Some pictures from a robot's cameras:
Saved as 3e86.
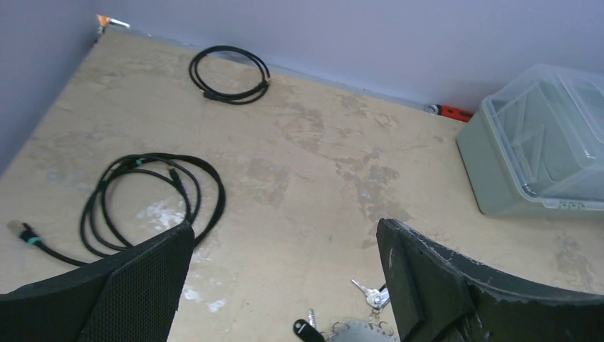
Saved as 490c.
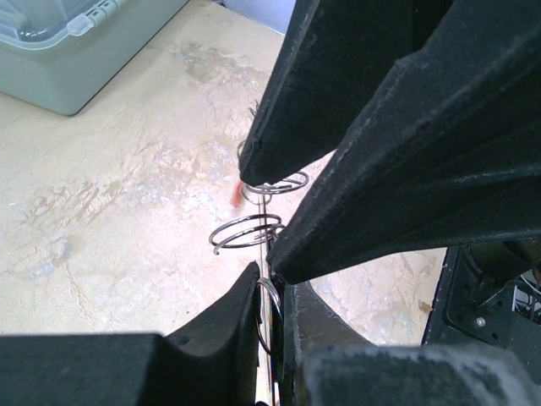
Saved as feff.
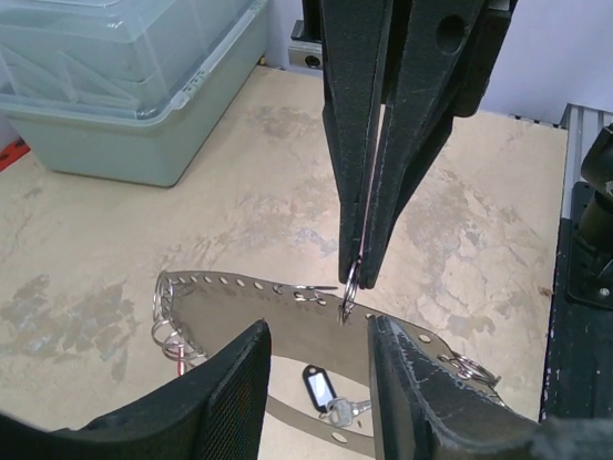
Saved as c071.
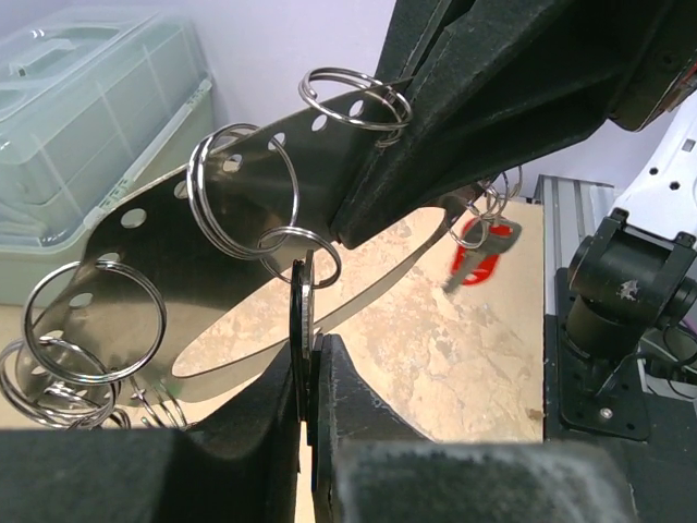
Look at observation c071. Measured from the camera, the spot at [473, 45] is 9.0 centimeters away.
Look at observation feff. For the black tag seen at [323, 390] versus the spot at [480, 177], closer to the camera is the black tag seen at [323, 390].
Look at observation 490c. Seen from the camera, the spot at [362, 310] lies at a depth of 37.1 centimeters.
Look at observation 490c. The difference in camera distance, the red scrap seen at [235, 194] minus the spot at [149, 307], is 8.1 centimeters.
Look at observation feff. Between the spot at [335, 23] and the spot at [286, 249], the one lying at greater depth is the spot at [286, 249].
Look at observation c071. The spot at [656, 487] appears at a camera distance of 36.2 centimeters.
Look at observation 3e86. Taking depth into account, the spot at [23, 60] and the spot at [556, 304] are 63.9 centimeters apart.
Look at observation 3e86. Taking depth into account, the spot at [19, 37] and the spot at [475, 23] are 73.0 centimeters apart.
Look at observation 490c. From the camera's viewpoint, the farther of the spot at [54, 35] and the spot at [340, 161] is the spot at [54, 35].
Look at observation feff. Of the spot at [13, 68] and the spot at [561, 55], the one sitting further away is the spot at [561, 55].
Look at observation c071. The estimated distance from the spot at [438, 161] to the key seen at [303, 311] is 5.0 centimeters.
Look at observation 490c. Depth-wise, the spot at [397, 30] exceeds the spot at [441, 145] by 2.1 centimeters.
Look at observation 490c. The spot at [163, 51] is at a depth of 54.2 centimeters.
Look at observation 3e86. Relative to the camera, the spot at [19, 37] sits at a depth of 43.7 centimeters.
